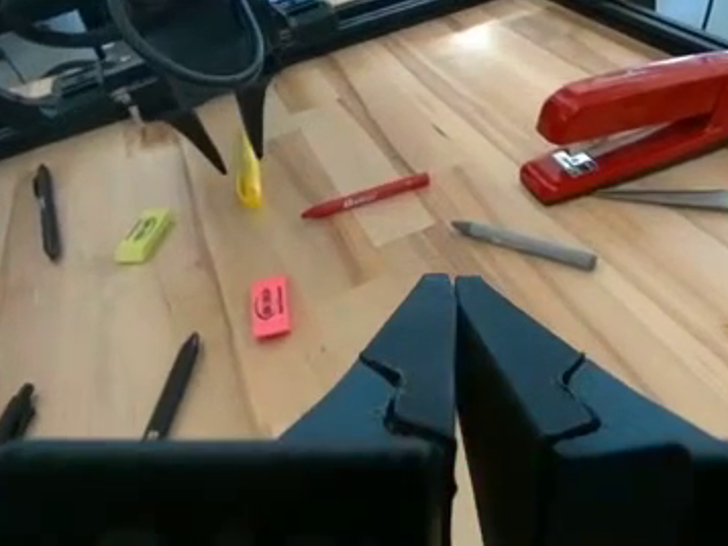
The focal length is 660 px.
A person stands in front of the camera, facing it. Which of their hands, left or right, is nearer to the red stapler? left
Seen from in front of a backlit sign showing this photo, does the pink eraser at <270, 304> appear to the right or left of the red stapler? left
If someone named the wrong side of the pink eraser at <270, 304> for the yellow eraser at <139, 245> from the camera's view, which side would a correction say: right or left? left
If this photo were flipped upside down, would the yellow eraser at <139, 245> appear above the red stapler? yes
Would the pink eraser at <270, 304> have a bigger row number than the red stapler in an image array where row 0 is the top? yes
